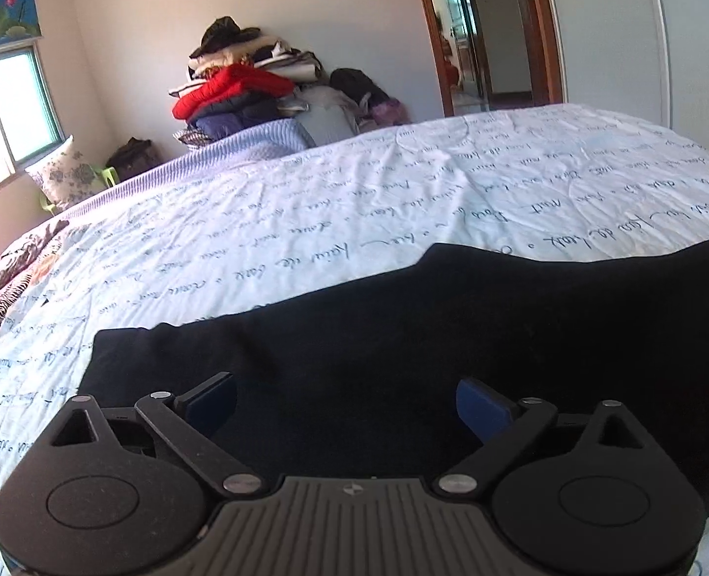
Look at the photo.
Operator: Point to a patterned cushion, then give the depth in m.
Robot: x=64, y=173, 1.7 m
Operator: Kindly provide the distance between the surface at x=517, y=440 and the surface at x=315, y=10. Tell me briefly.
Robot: About 2.7 m, straight-line.
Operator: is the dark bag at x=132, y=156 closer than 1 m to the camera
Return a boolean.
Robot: False
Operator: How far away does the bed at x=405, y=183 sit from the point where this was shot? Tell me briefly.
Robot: The depth is 0.4 m.
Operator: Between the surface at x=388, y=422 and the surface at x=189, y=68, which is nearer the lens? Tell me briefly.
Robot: Going with the surface at x=388, y=422.
